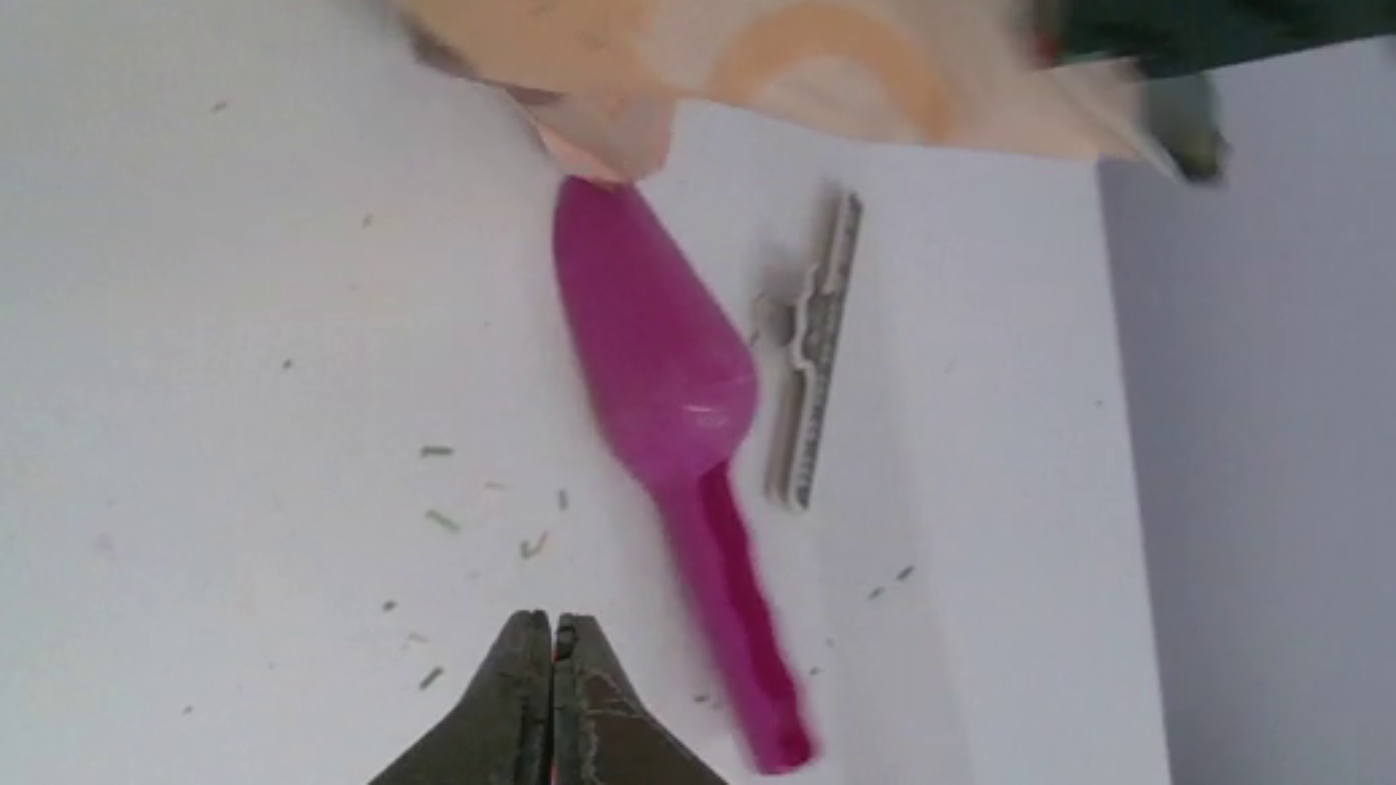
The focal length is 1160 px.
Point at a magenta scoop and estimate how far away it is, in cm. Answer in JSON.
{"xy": [657, 342], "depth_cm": 39.6}
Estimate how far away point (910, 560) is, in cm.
52.5
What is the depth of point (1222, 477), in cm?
67.0
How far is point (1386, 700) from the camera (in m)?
0.62
